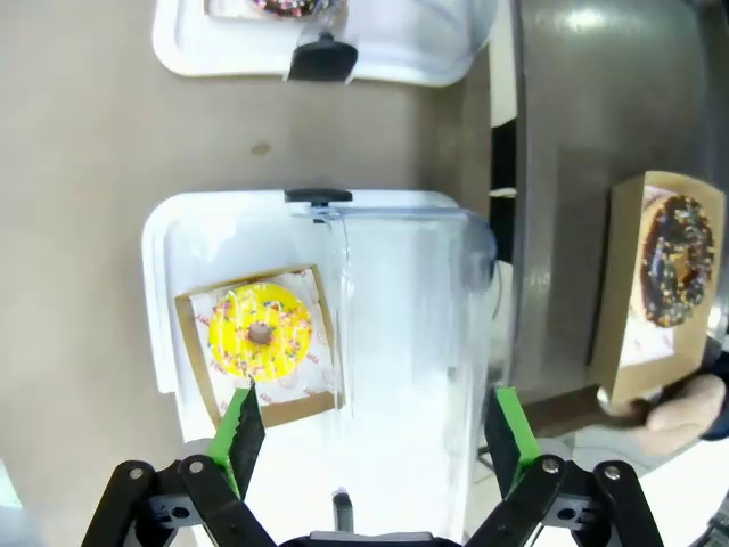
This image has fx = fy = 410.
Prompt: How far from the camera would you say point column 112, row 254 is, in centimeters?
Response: 34 cm.

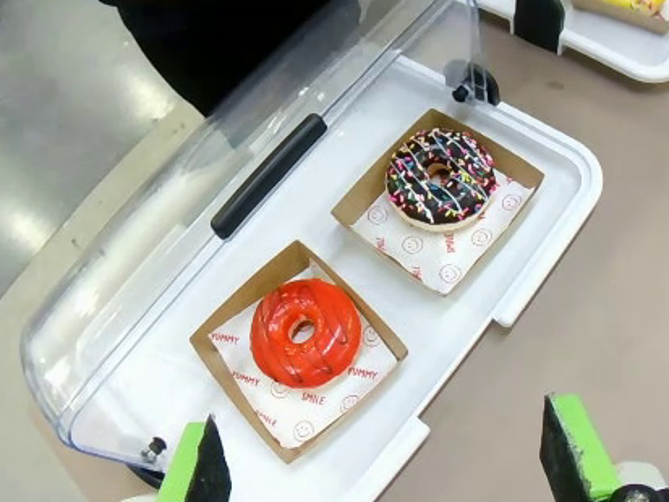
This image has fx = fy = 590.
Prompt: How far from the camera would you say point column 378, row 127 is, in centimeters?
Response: 56 cm.

